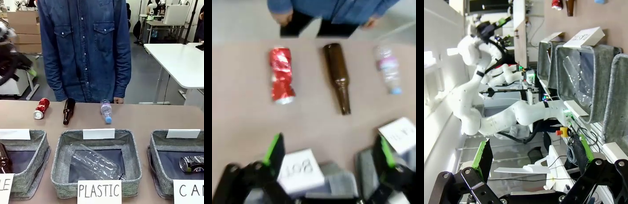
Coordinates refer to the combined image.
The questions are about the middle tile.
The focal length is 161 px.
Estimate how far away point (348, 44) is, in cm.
48.5
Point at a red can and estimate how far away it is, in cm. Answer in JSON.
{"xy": [281, 75], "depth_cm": 35.8}
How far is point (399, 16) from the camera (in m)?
1.928
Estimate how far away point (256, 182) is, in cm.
8.8
